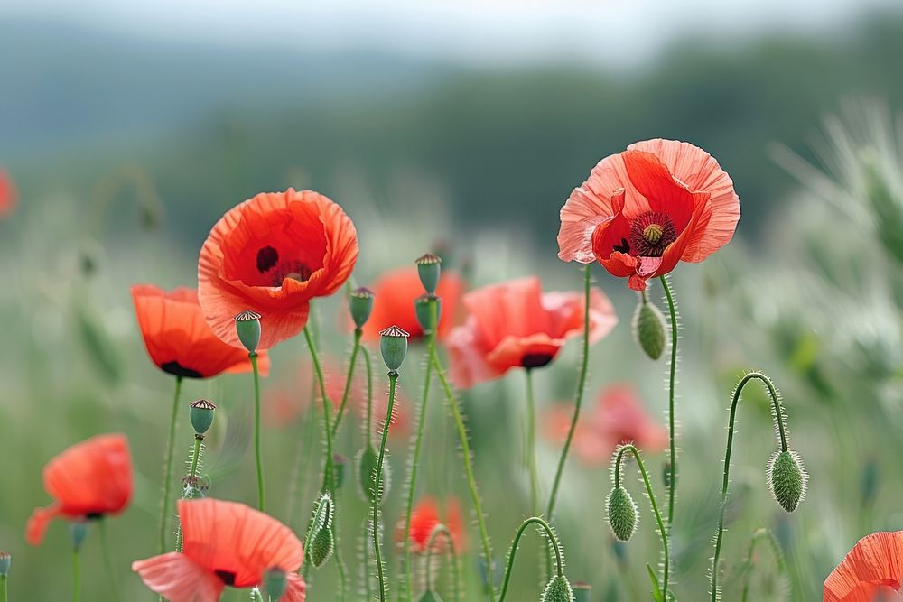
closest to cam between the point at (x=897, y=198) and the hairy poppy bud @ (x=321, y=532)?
the hairy poppy bud @ (x=321, y=532)
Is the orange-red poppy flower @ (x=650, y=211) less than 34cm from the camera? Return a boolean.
false
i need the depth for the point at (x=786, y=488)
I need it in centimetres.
59.0cm
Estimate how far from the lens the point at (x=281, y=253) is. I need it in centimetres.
68.3cm
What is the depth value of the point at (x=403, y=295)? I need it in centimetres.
87.2cm
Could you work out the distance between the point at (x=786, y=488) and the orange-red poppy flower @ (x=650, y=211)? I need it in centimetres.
12.3cm
